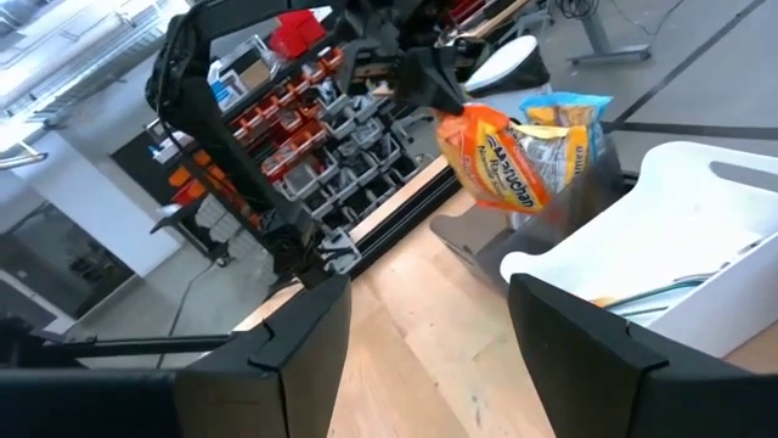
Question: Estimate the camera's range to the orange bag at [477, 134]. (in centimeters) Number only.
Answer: 38.9

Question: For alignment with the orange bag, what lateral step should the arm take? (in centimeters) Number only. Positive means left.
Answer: -7.4

